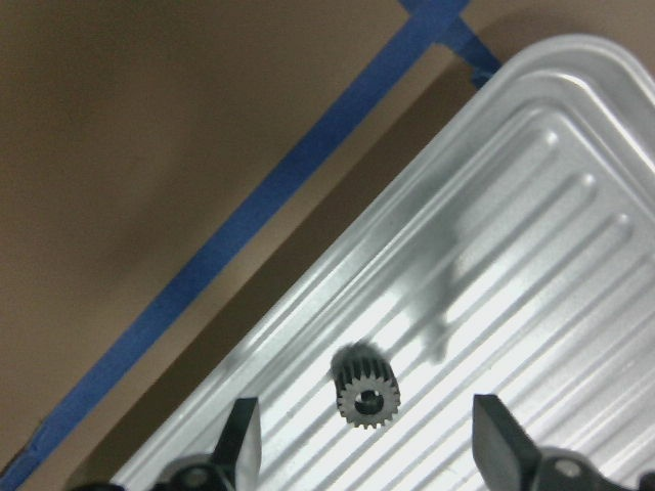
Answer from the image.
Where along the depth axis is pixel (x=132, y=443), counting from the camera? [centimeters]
About 17.2 centimeters.
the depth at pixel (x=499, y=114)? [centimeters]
About 14.5 centimeters.
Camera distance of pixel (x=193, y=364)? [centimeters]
About 16.5 centimeters.
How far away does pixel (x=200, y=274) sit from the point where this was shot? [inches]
About 6.2 inches.
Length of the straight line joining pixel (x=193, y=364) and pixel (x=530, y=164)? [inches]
About 5.1 inches.
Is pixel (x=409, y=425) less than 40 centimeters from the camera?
Yes.
